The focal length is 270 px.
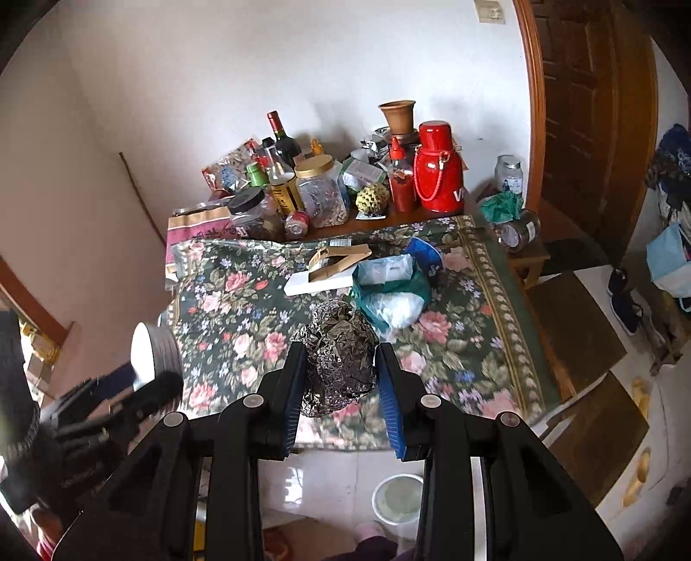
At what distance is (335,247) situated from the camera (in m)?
0.469

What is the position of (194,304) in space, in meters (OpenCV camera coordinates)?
(-0.335, 0.044, 0.562)

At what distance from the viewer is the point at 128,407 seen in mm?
97

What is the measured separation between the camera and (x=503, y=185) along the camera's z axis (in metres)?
0.715

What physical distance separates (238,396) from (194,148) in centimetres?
84.1

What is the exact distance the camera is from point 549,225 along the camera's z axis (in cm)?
130.9

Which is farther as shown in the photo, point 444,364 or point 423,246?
point 423,246

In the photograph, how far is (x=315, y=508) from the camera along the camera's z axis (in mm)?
758

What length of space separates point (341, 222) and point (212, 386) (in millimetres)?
447

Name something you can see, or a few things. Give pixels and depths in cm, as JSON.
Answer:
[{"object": "tin", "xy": [151, 354], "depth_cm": 13.1}, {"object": "white bucket", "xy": [397, 496], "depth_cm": 70.6}, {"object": "low stool", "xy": [527, 255], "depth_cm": 71.0}, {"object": "red thermos", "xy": [439, 173], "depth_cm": 44.7}, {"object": "brown paper packet", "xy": [341, 257], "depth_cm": 49.1}, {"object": "white flat box", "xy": [317, 286], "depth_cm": 46.5}]

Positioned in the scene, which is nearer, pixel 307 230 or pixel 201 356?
pixel 201 356

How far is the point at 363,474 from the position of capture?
0.818 metres

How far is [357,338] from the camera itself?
117 mm

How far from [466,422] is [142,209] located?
1.275 m

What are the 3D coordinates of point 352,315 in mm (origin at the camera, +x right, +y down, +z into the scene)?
(7, 14, 124)

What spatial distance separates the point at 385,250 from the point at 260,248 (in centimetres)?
26.9

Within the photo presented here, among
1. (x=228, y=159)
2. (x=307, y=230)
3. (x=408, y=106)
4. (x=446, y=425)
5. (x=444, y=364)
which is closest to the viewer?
(x=446, y=425)

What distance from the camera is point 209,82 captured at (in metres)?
0.586
